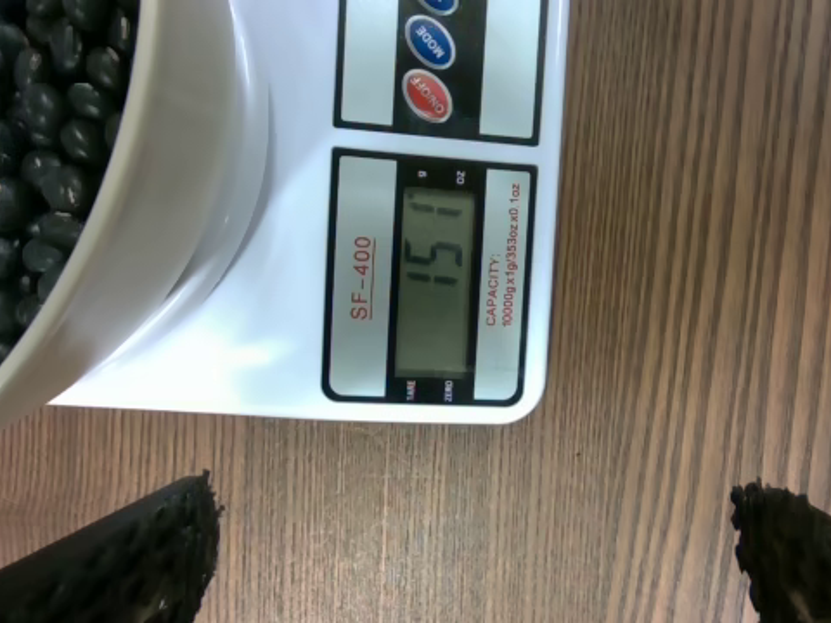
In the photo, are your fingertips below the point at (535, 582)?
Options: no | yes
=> no
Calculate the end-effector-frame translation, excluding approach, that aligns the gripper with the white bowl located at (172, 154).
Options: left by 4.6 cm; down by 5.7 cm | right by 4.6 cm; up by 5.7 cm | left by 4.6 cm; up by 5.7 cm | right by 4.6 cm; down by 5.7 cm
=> left by 4.6 cm; up by 5.7 cm
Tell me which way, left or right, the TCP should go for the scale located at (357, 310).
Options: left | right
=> left
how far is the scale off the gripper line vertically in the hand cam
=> Up by 0.6 cm.
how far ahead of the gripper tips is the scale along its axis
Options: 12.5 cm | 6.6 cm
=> 6.6 cm
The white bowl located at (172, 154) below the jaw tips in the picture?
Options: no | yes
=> no
